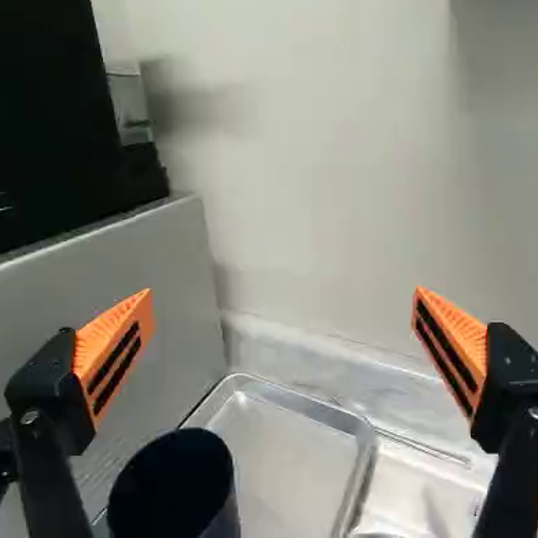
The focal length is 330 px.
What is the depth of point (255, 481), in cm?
38.5
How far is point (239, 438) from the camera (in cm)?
44.1
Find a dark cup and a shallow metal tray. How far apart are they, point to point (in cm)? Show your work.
Dark cup: at (174, 489), depth ≈ 27.6 cm
Shallow metal tray: at (302, 452), depth ≈ 41.4 cm
Offset across the image ≈ 13.5 cm
Depth offset = 41.4 − 27.6 = 13.8 cm
Distance = √(offset across the image² + depth offset²) = √(13.5² + 13.8²) = 19.3 cm
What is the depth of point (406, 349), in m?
0.434
